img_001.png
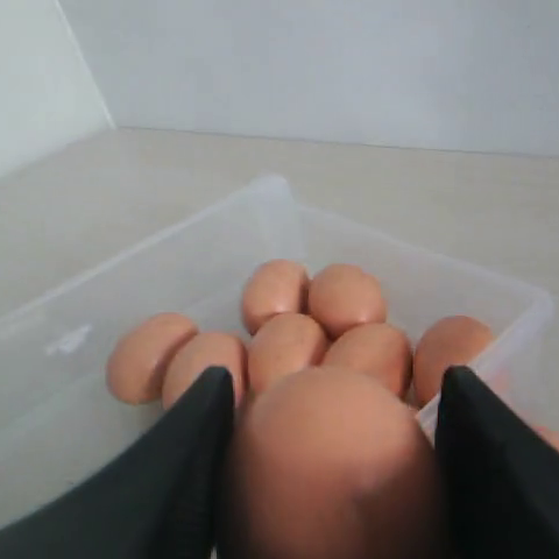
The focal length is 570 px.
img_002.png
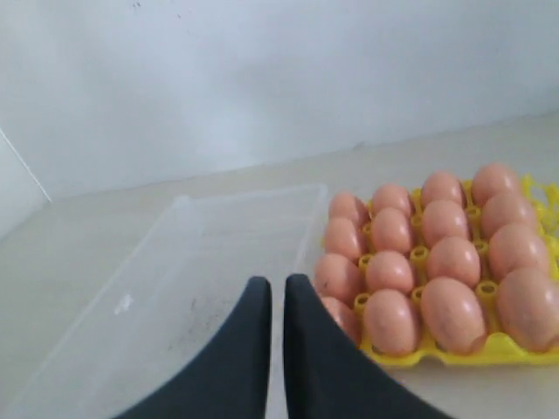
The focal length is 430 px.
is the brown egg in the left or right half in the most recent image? Right
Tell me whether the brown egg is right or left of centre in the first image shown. Left
